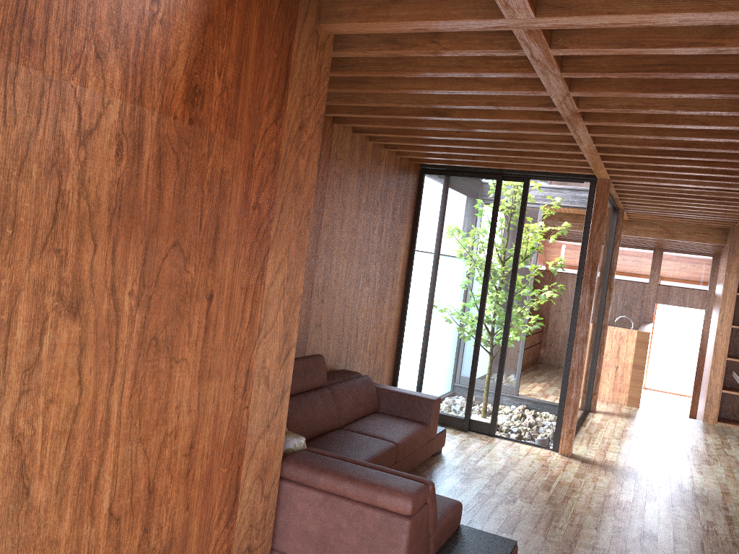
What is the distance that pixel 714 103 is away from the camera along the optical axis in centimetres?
291

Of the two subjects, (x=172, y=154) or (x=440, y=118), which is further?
(x=440, y=118)

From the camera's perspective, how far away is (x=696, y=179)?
469cm

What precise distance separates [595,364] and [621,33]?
17.7 feet

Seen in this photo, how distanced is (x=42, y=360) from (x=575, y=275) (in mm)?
9841

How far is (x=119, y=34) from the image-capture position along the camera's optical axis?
5.24ft

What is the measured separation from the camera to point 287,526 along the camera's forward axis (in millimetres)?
2645

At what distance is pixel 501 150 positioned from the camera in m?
4.71

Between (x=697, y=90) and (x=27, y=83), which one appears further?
(x=697, y=90)

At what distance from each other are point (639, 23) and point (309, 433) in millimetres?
2737

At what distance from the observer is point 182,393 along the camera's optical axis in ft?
6.54

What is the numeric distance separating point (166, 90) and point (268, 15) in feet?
1.85

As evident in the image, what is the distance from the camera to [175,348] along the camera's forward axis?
76.3 inches

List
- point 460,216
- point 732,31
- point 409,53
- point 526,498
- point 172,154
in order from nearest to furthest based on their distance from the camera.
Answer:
1. point 172,154
2. point 732,31
3. point 409,53
4. point 526,498
5. point 460,216

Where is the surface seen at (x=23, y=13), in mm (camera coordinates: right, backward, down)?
(-760, -1364, -570)

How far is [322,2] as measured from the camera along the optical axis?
7.96 ft

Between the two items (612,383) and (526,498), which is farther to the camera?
(612,383)

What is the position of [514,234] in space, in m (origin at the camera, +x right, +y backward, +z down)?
(1.17, -5.56, -0.40)

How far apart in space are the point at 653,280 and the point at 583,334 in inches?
215

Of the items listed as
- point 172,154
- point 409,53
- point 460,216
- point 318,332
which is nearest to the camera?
point 172,154

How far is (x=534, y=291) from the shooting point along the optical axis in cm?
650

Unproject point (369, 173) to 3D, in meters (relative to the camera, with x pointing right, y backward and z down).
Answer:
(-0.08, -4.92, -0.82)

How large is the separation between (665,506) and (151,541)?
365cm
